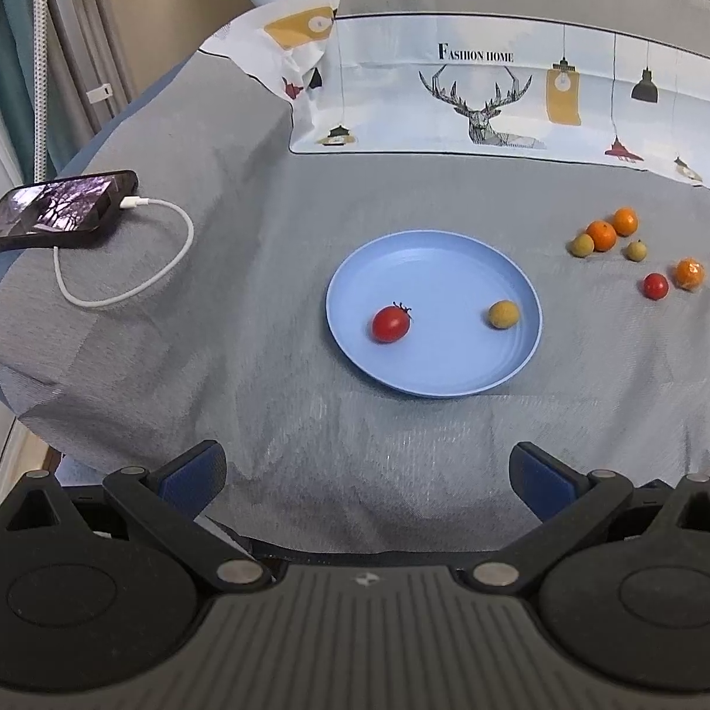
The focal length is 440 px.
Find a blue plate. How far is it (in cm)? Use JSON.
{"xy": [449, 277], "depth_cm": 42.6}
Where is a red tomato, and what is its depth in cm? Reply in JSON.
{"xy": [391, 322], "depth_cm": 37.2}
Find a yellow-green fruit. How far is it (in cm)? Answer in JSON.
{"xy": [505, 314], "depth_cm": 38.0}
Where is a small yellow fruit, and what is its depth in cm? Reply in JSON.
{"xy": [583, 245], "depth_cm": 44.7}
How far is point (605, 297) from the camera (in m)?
0.417
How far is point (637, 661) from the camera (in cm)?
3.6
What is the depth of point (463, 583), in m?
0.059
